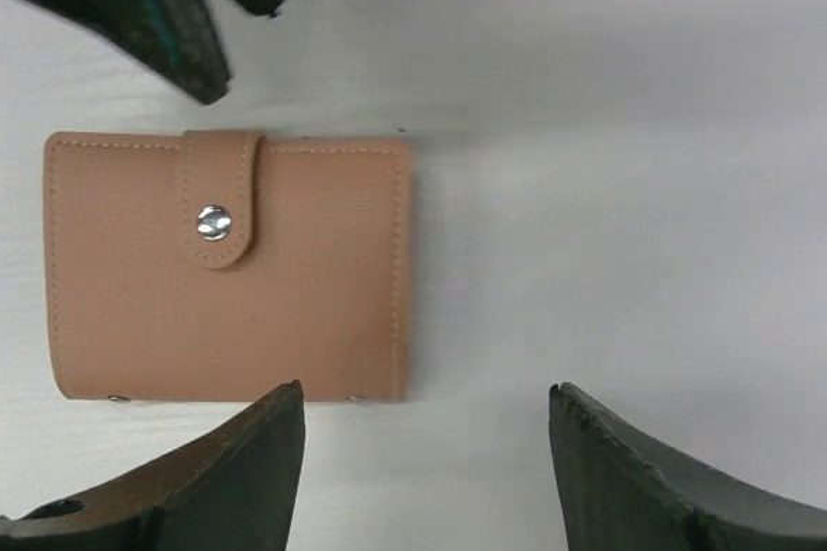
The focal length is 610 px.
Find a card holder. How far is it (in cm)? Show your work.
Location: (229, 232)
Edges: (47, 266), (409, 266)
Size in the image = 409 - 47 = 362 px
Real size ≈ 10.4 cm
Distance = focal length * real size / size in the image = 610 * 10.4 / 362 = 17.5 cm
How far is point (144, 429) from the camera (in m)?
0.199
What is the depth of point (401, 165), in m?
0.174
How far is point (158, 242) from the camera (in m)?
0.173
